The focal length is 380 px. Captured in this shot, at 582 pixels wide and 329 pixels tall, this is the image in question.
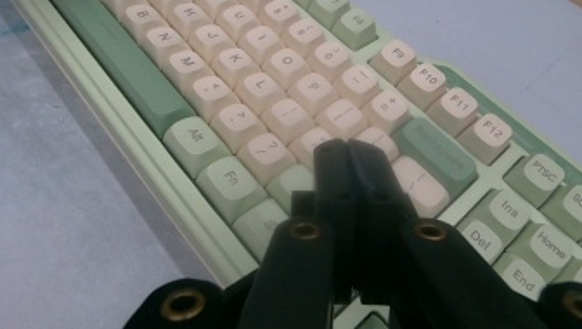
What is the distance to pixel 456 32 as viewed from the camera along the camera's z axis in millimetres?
266

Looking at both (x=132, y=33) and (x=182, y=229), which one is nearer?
(x=182, y=229)

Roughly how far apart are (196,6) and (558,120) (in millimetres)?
228

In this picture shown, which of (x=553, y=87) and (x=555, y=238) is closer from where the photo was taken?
(x=555, y=238)

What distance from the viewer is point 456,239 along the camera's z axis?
2.72 inches

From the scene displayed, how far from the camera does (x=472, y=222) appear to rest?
5.51 inches

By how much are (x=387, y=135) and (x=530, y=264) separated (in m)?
0.074

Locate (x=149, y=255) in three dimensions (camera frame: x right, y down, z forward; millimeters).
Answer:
(-54, 35, 149)

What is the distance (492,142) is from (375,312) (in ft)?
0.301

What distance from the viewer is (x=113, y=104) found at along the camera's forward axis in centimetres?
16.1

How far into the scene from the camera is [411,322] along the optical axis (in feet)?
0.224

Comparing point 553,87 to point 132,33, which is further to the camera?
point 553,87

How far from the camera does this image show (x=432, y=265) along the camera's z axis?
0.206 feet

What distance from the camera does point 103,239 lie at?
15.0 centimetres

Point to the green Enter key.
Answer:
(433,156)

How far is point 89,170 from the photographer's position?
0.542ft

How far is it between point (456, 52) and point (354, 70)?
0.398ft

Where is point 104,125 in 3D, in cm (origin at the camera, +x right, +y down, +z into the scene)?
(-8.0, -1.7, 16.7)
